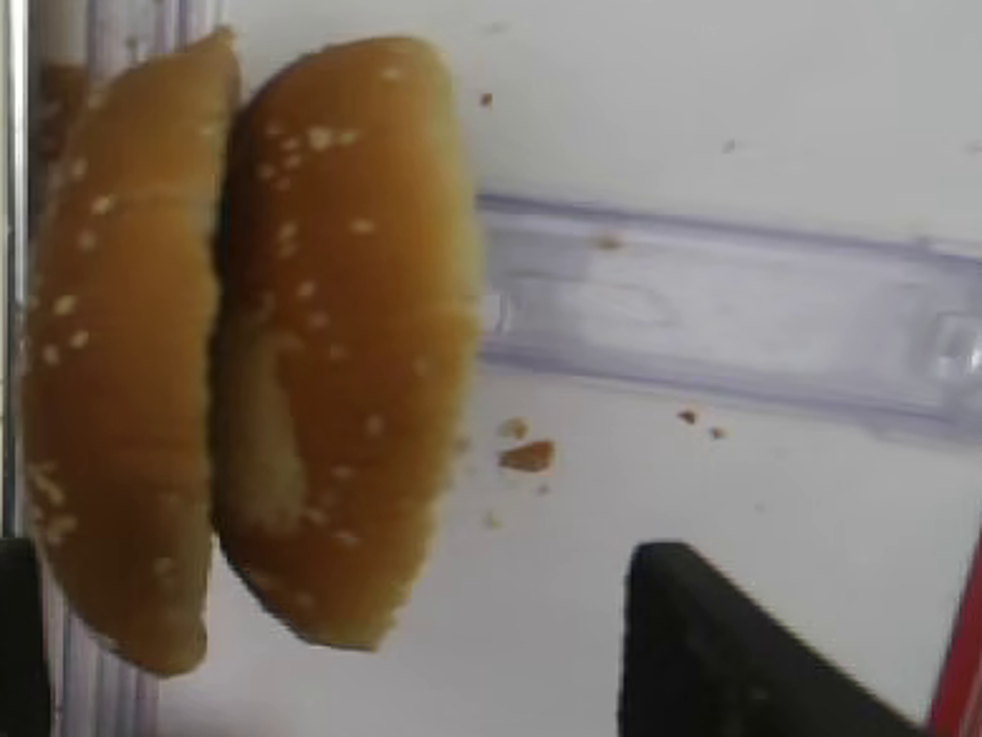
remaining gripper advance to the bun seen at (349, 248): 4.3 centimeters
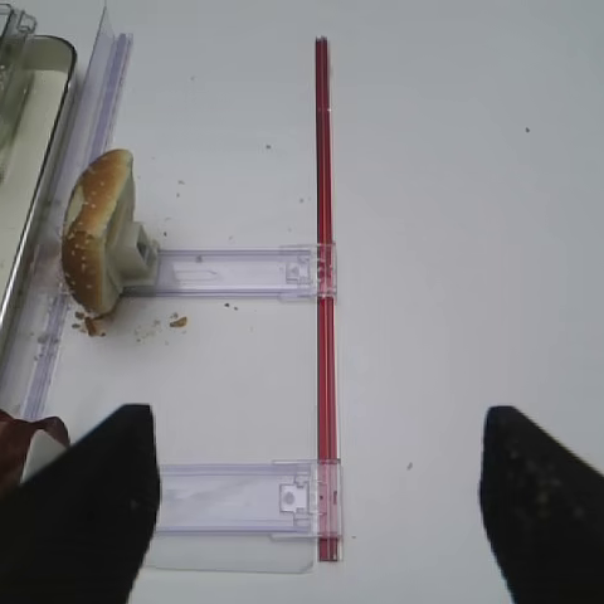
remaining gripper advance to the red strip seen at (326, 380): 21.4 centimeters
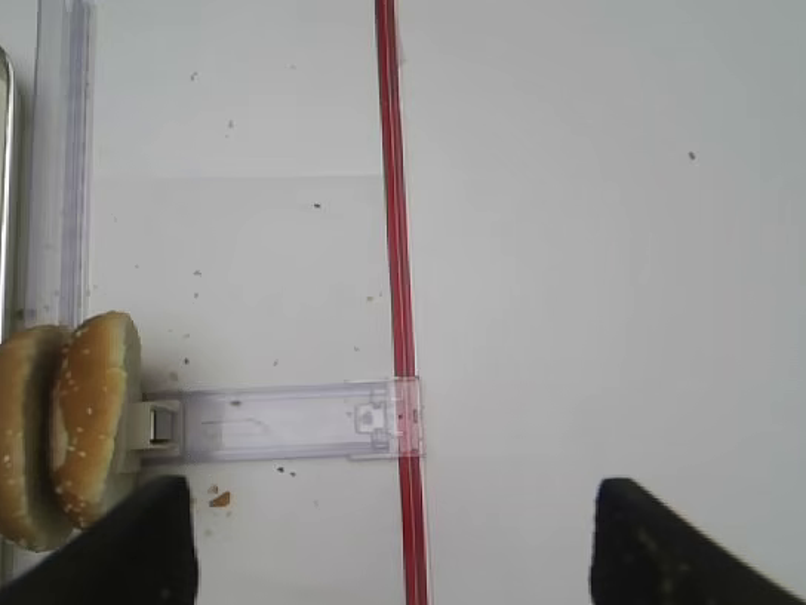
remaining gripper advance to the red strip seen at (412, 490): 19.4 centimeters
